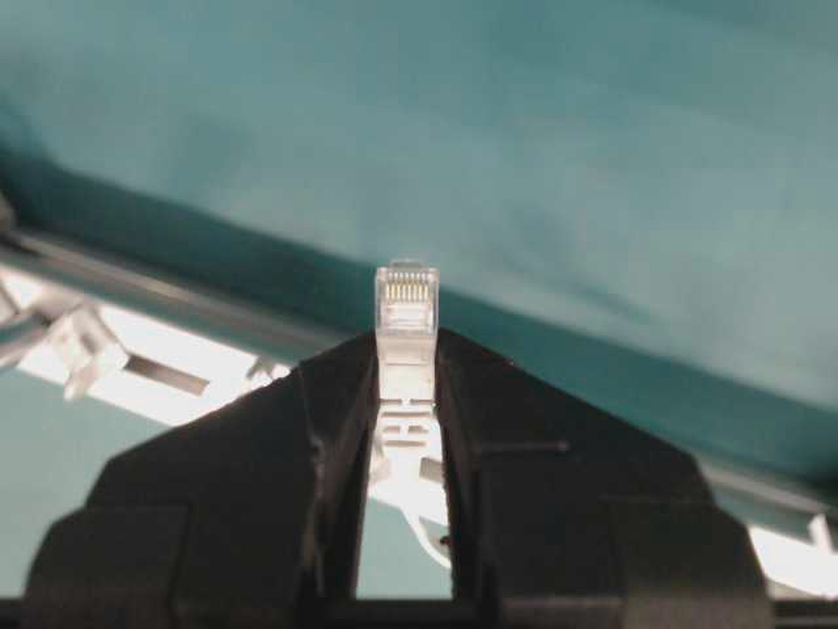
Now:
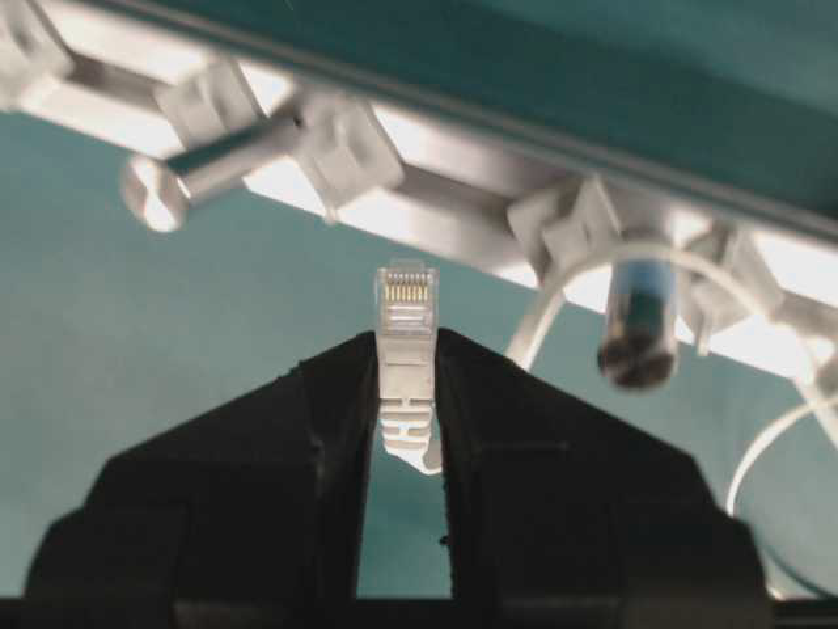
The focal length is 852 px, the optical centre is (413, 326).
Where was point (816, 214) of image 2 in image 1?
[783, 488]
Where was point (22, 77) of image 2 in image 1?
[90, 378]
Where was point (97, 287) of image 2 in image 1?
hidden
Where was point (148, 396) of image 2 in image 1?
hidden
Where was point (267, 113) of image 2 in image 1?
hidden
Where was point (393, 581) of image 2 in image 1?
out of view
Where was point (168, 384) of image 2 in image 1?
hidden
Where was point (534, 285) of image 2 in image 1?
hidden
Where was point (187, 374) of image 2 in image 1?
hidden
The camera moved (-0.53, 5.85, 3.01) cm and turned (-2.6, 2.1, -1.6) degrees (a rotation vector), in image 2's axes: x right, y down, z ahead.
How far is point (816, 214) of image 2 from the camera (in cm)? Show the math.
Match in image 1: (783, 488)
Lens distortion: small
With the camera's turn undone = (783, 488) rotated by (2.6, -2.1, 1.6) degrees = (740, 456)
Disparity in y = 456 − 214 = 242 px
Pixels from centre = 456 − 326 = 130 px
Depth = (focal length × move down − pixels from centre × move ahead) ÷ disparity = (852 × 5.85 − 130 × 3.01) ÷ 242 = (4984.2 − 391.3) ÷ 242 = 4592.9 ÷ 242 = 19.0 cm
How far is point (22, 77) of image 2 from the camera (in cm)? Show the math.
Match in image 1: (90, 378)
Lens distortion: small
With the camera's turn undone = (90, 378) rotated by (2.6, -2.1, 1.6) degrees = (53, 330)
Disparity in y = 330 − 77 = 253 px
Pixels from centre = 330 − 326 = 4 px
Depth = (focal length × move down − pixels from centre × move ahead) ÷ disparity = (852 × 5.85 − 4 × 3.01) ÷ 253 = (4984.2 − 12.04) ÷ 253 = 4972.16 ÷ 253 = 19.7 cm
